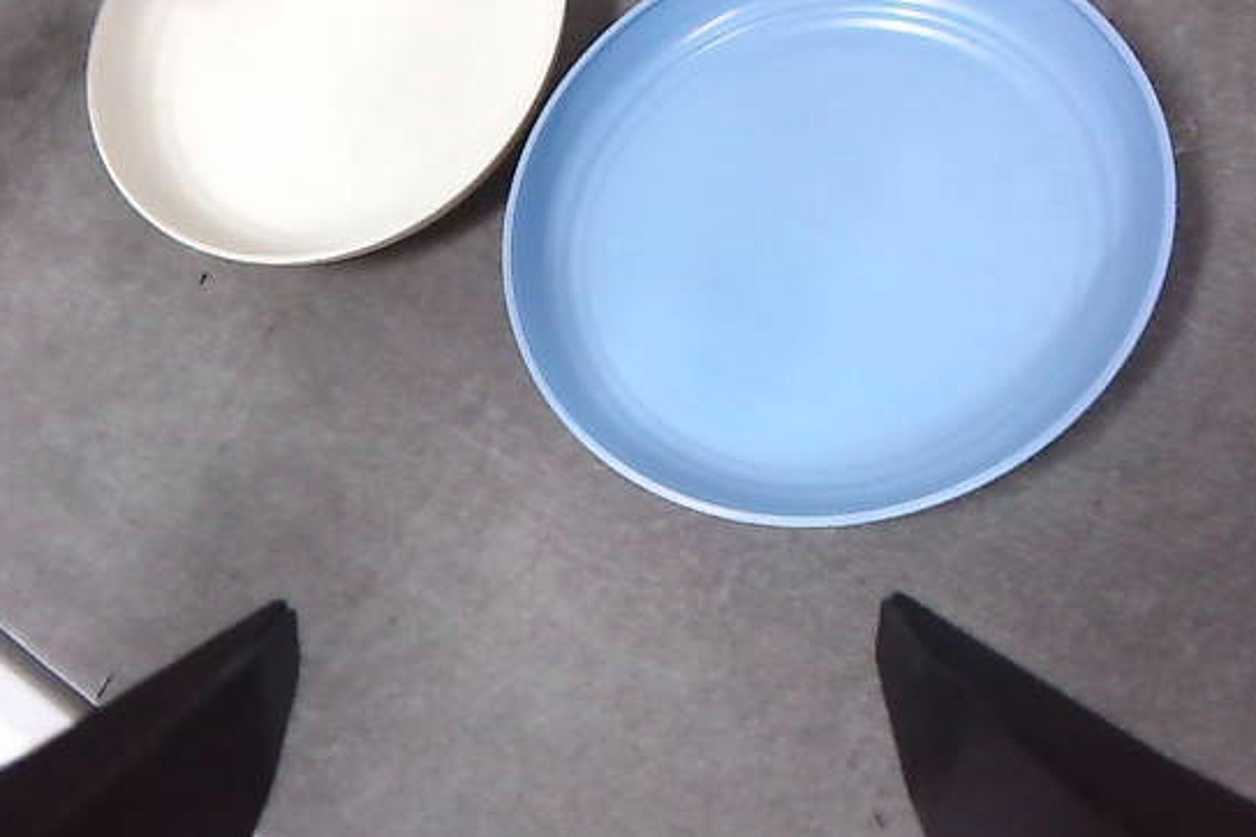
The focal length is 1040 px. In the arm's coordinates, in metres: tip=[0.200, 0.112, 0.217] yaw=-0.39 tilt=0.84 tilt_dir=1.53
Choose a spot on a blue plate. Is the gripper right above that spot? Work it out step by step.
Blue plate: pixel (833, 225)
Where the gripper would land: (837, 751)
Error right in the picture ≈ 0.015 m
Error up in the picture ≈ 0.160 m
Picture right, in the arm's axes = (cos(yaw), sin(yaw)) = (cos(-0.39), sin(-0.39)) = (0.925, -0.380)
Picture up, in the arm's axes = (-sin(yaw), cos(yaw)) = (0.380, 0.925)
Move = error right × picture right + error up × picture up = 0.015 × (0.925, -0.380) + 0.160 × (0.380, 0.925) = (0.075, 0.142) m
New position = tip + move = (0.200, 0.112) + (0.075, 0.142) = (0.275, 0.254) m
Length of the move = √(0.075² + 0.142²) = 0.161 m
Lined up (within 0.02 m)? 0.161 ≥ 0.02, so no
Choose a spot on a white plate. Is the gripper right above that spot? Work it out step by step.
White plate: pixel (327, 40)
Where the gripper would land: (837, 751)
Error right in the picture ≈ -0.176 m
Error up in the picture ≈ 0.275 m
Picture right, in the arm's axes = (cos(yaw), sin(yaw)) = (cos(-0.39), sin(-0.39)) = (0.925, -0.380)
Picture up, in the arm's axes = (-sin(yaw), cos(yaw)) = (0.380, 0.925)
Move = error right × picture right + error up × picture up = -0.176 × (0.925, -0.380) + 0.275 × (0.380, 0.925) = (-0.058, 0.321) m
New position = tip + move = (0.200, 0.112) + (-0.058, 0.321) = (0.142, 0.433) m
Length of the move = √((-0.058)² + 0.321²) = 0.326 m
Lined up (within 0.02 m)? 0.326 ≥ 0.02, so no
